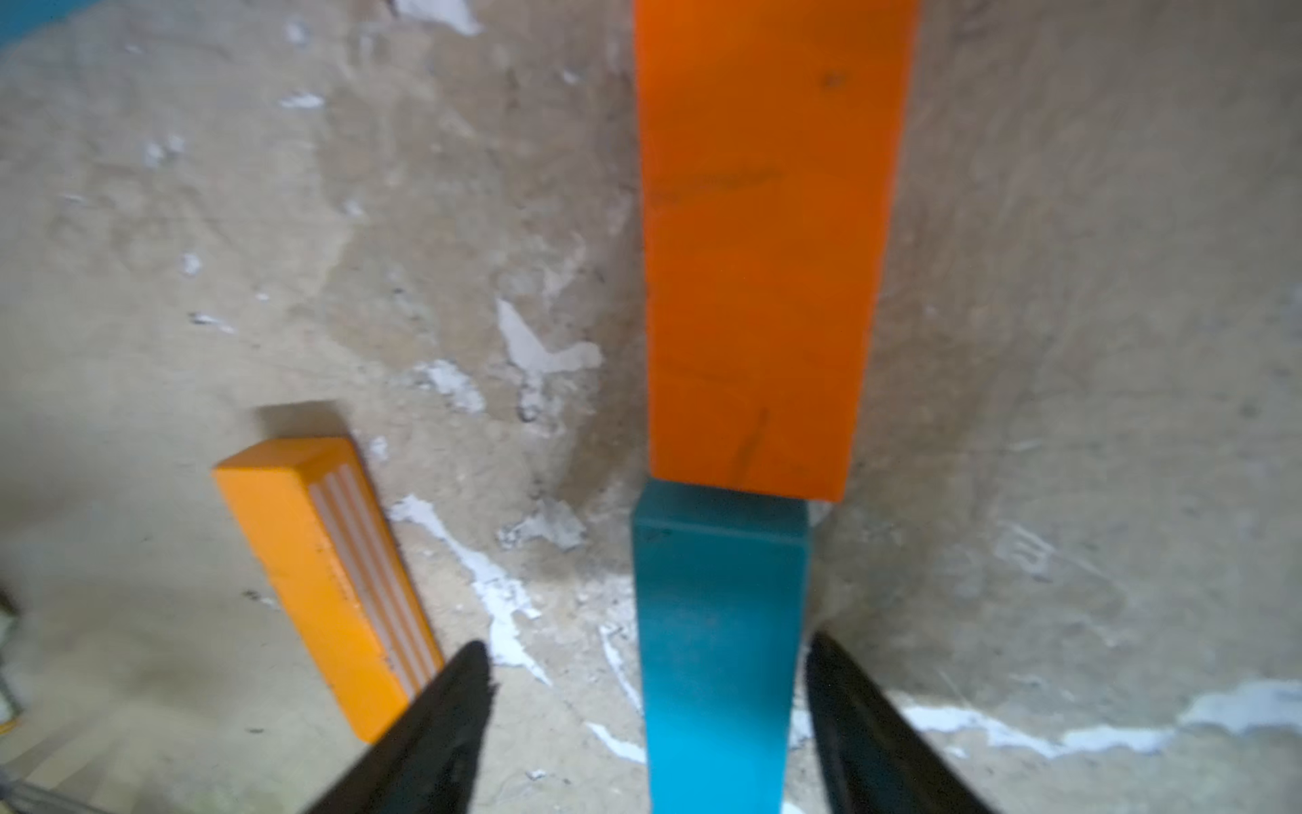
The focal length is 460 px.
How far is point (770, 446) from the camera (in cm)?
6.5
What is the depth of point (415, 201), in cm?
8.1
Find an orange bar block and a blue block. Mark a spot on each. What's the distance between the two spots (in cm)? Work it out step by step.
Orange bar block: pixel (770, 83), depth ~ 4.9 cm
Blue block: pixel (721, 547), depth ~ 7.3 cm
Difference in the image plane ~ 5.4 cm
Depth difference = 7.3 - 4.9 = 2.4 cm
Total distance = sqrt(difference in the image plane**2 + depth difference**2) = sqrt(5.4**2 + 2.4**2) = 5.9 cm
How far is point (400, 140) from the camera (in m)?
0.078
